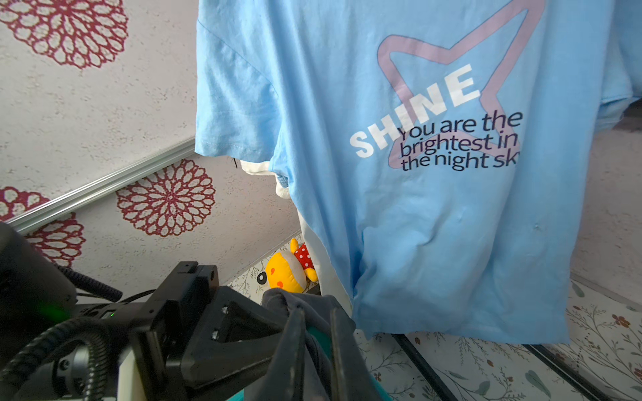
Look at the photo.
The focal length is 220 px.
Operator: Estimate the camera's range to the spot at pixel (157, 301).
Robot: 0.148 meters.
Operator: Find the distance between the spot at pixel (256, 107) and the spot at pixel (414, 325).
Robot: 0.421 meters.
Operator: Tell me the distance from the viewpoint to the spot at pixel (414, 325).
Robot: 0.402 meters.
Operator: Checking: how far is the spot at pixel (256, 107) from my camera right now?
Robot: 0.255 meters.
